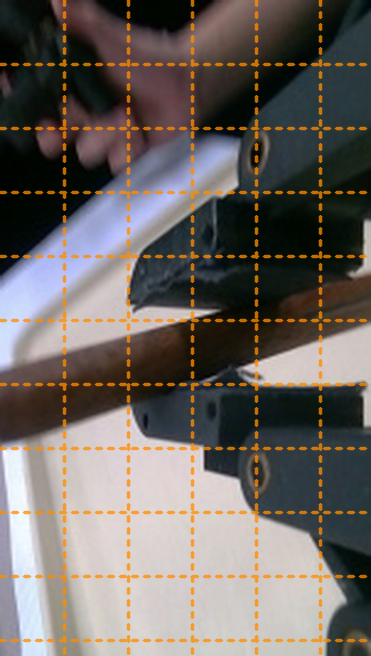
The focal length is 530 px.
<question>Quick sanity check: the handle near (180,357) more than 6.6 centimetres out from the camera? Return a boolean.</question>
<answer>True</answer>
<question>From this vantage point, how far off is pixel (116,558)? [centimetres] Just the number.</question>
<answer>17.3</answer>
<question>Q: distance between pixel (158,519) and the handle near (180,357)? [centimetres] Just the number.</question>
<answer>10.3</answer>
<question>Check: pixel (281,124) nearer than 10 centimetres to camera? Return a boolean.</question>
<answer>True</answer>
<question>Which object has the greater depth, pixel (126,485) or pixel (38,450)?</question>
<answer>pixel (38,450)</answer>
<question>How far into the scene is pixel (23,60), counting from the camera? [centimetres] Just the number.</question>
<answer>46.1</answer>
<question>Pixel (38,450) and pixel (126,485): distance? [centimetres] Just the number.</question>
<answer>7.0</answer>
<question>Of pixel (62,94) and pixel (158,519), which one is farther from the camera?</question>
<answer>pixel (62,94)</answer>
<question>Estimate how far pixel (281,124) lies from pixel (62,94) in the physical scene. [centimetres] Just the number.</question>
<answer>40.1</answer>
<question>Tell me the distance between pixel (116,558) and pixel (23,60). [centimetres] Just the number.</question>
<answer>42.6</answer>
